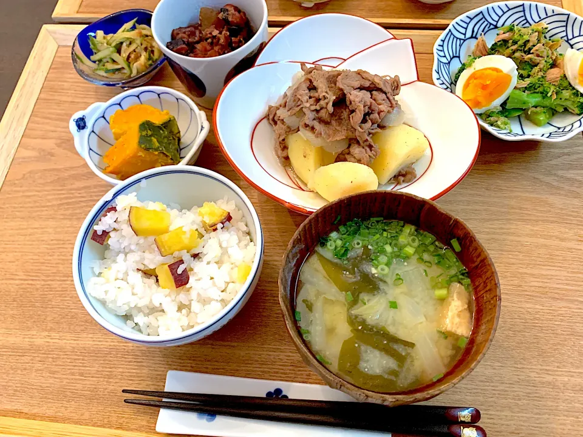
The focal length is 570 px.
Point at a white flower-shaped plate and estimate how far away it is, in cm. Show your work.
Position in the image: (413, 99)
Edge pixels: (215, 126), (477, 126)
Apparent size = 477 - 215 = 262 px
Real size ≈ 18.6 cm
Distance = focal length × real size / apparent size = 570 × 18.6 / 262 = 40.5 cm
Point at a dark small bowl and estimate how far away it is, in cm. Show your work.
Position in the image: (428, 224)
Edge pixels: (302, 224), (492, 338)
Apparent size = √((492 - 302)² + (338 - 224)²) = 222 px
Real size ≈ 12.3 cm
Distance = focal length × real size / apparent size = 570 × 12.3 / 222 = 31.6 cm
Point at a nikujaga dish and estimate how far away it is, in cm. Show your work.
Position in the image: (344, 131)
Edge pixels: (270, 105), (418, 158)
Apparent size = √((418 - 270)² + (158 - 105)²) = 157 px
Real size ≈ 10.7 cm
Distance = focal length × real size / apparent size = 570 × 10.7 / 157 = 38.8 cm
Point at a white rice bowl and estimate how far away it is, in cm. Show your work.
Position in the image: (146, 255)
Edge pixels: (88, 282), (254, 254)
Apparent size = √((254 - 88)² + (282 - 254)²) = 168 px
Real size ≈ 10.4 cm
Distance = focal length × real size / apparent size = 570 × 10.4 / 168 = 35.3 cm
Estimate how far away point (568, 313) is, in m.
0.364
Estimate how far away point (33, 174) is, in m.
0.444
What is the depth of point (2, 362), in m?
0.377
